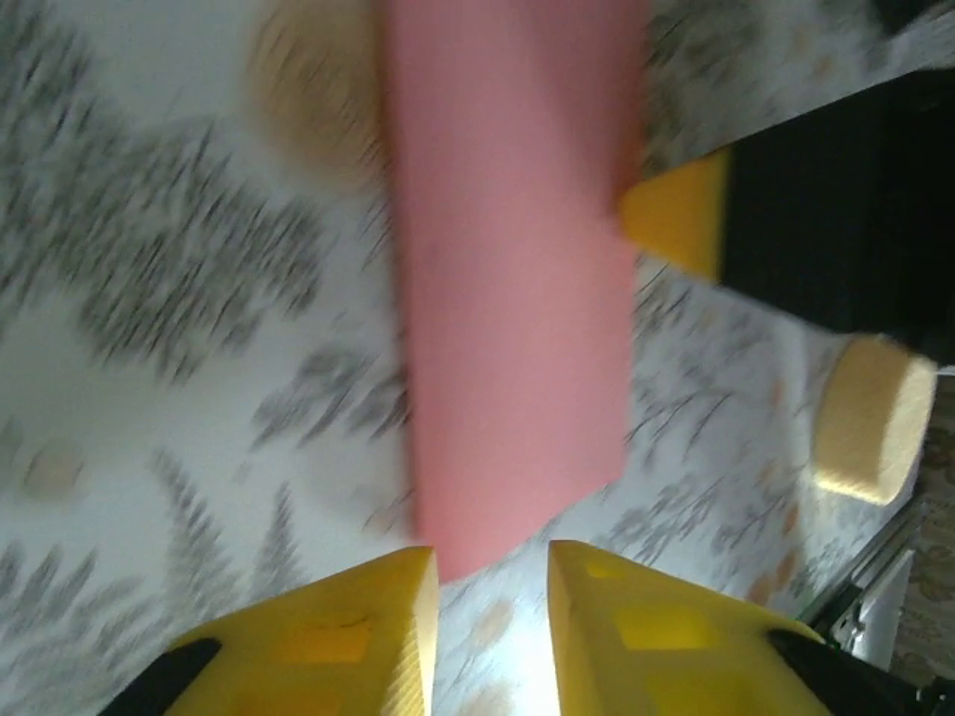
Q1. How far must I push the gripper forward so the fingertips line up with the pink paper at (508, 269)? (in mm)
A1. The forward offset of the pink paper at (508, 269) from the gripper's fingertips along the approach axis is 88 millimetres.

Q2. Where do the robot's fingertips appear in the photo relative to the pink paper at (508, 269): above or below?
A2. In the photo, the robot's fingertips are below the pink paper at (508, 269).

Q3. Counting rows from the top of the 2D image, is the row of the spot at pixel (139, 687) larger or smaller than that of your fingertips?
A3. The row number is larger for the spot at pixel (139, 687).

